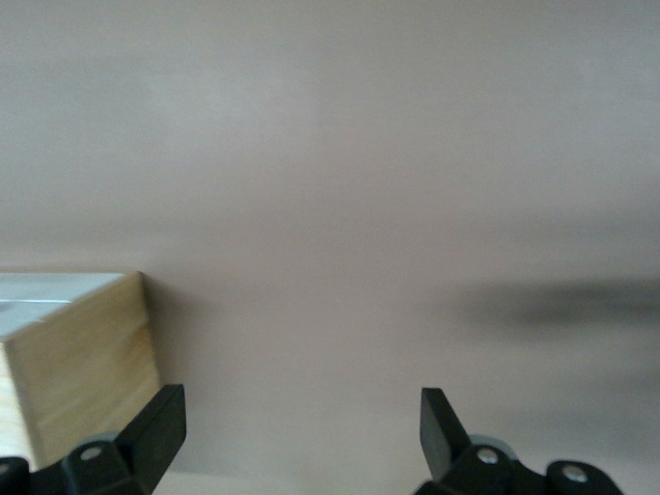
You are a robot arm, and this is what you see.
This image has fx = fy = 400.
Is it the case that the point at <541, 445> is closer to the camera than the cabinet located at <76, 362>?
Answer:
No
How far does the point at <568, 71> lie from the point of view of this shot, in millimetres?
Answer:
413 mm
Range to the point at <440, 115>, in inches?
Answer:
17.4 in
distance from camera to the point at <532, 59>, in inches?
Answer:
16.3 in
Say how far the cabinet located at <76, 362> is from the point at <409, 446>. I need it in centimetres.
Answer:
43.6 cm
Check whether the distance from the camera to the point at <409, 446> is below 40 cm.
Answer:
No
